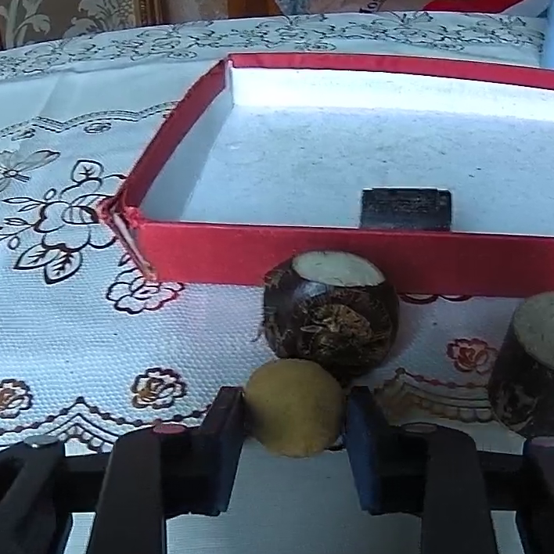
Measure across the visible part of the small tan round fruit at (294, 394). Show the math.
Actual size ≈ 2.6 cm
Edge pixels: (294, 358), (294, 457)
Size in the image = 457 - 358 = 99 px
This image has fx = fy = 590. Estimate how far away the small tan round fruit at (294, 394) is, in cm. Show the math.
Distance = focal length · actual size / size in the image = 590 · 2.6 / 99 = 15.5 cm
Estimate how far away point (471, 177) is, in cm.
29.0
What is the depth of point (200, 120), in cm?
31.2
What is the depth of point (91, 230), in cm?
25.7
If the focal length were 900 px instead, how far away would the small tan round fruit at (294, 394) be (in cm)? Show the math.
Distance = focal length · actual size / size in the image = 900 · 2.6 / 99 = 23.6 cm
